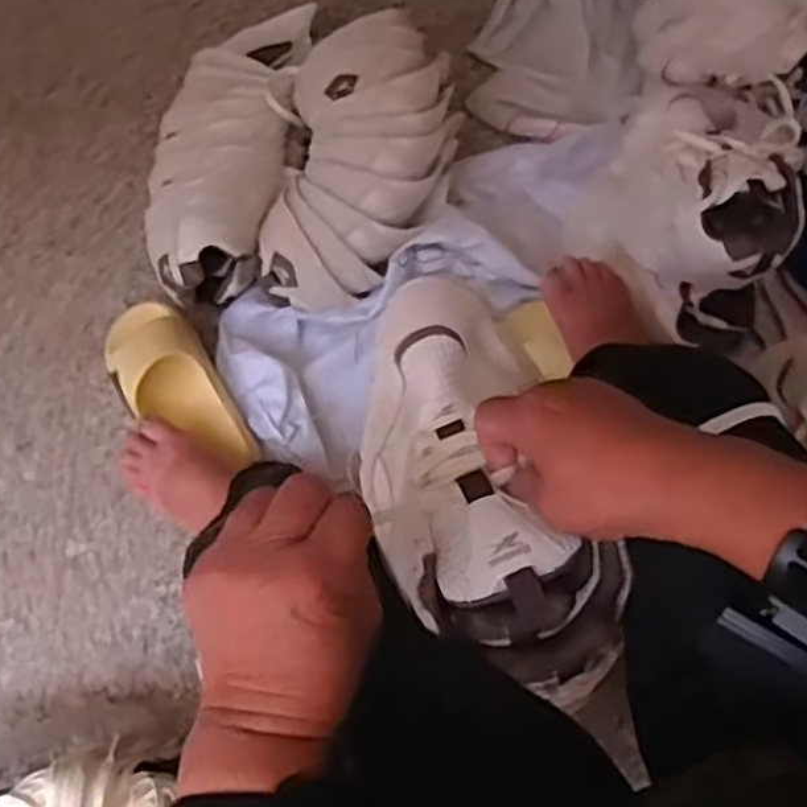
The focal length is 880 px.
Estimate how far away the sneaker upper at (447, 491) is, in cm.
47.3
